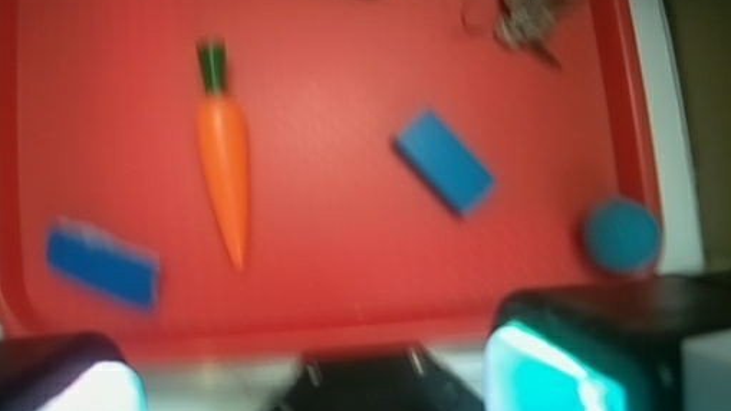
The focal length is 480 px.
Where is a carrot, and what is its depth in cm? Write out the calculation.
Location: (220, 125)
Edges: (212, 42), (235, 264)
Size in the image = √((235 - 212)² + (264 - 42)²) = 223 px
True size ≈ 12.2 cm
Depth = focal length × true size / size in the image = 480 × 12.2 / 223 = 26.3 cm
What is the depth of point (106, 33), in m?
0.281
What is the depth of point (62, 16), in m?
0.281
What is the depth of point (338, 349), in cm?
25.6
